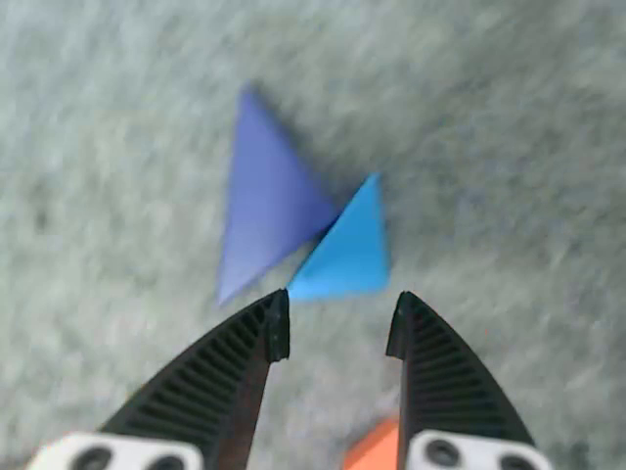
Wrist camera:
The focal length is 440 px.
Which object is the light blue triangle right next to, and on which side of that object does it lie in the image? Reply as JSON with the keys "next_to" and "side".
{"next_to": "darker blue triangle", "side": "right"}

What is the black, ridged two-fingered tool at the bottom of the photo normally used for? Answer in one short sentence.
It is used for gripping and picking up objects.

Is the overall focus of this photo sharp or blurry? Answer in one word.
Blurry

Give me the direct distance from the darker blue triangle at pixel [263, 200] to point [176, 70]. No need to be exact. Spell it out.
Two inches.

